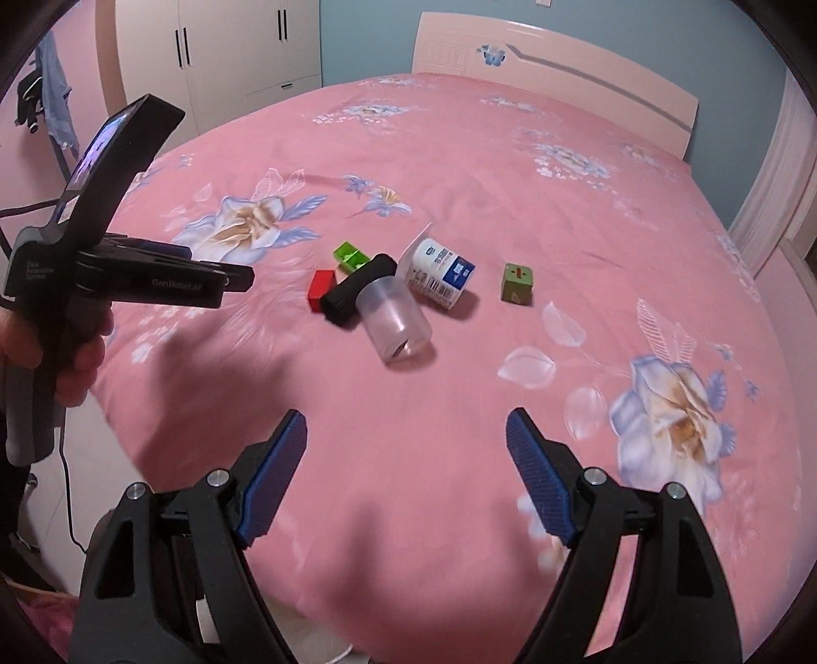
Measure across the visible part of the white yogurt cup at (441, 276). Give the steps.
Actual size ≈ 6.1 cm
Opposite edges: (407, 254), (462, 290)
Size in the image = sqrt((462 - 407)^2 + (290 - 254)^2) = 66 px
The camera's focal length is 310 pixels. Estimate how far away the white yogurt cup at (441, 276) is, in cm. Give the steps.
Depth = focal length * actual size / size in the image = 310 * 6.1 / 66 = 28.7 cm
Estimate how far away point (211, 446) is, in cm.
18.9
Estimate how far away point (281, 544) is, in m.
0.152
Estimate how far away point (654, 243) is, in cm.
42.2
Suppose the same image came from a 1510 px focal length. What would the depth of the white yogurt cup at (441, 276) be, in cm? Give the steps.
Depth = focal length * actual size / size in the image = 1510 * 6.1 / 66 = 139.6 cm
